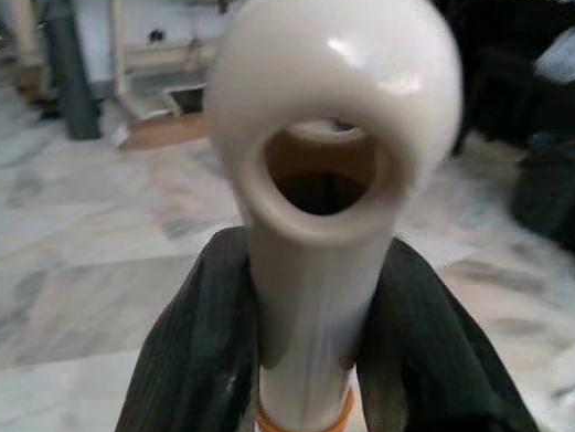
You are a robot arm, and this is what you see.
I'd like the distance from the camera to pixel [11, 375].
35.1 inches
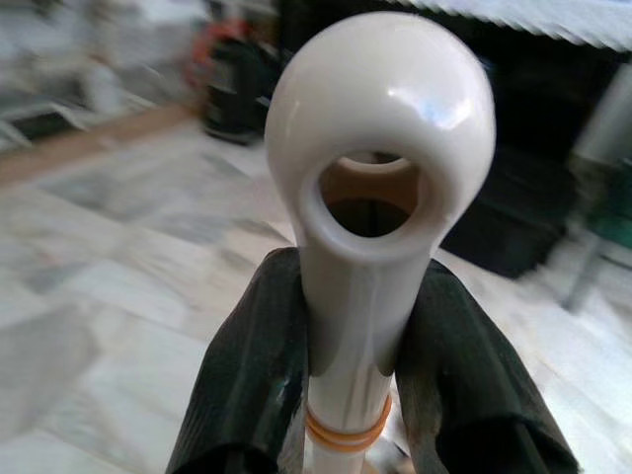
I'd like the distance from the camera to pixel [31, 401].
32.8 inches
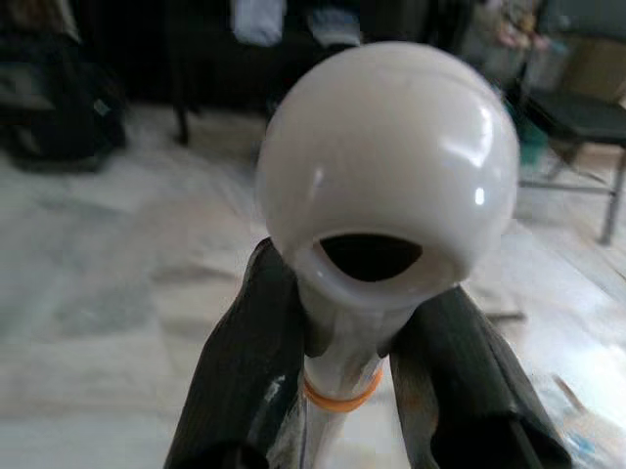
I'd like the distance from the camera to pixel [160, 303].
37.7 inches
